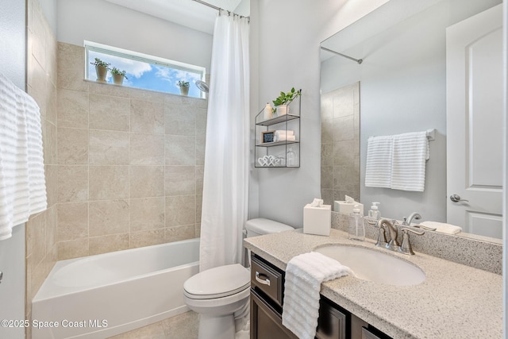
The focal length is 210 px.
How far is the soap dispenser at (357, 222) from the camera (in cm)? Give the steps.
Endpoints: (357, 205), (357, 240)
Physical size ≈ 18.2 cm
Size in the image = 240 − 205 = 35 px
Depth = focal length × physical size ÷ size in the image = 210 × 18.2 ÷ 35 = 109.2 cm
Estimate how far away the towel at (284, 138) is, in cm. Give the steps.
Endpoints: (274, 138), (295, 138)
Physical size ≈ 16.7 cm
Size in the image = 295 − 274 = 21 px
Depth = focal length × physical size ÷ size in the image = 210 × 16.7 ÷ 21 = 167.0 cm
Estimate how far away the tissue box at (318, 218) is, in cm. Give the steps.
Endpoints: (323, 204), (323, 236)
Physical size ≈ 17.8 cm
Size in the image = 236 − 204 = 32 px
Depth = focal length × physical size ÷ size in the image = 210 × 17.8 ÷ 32 = 116.8 cm
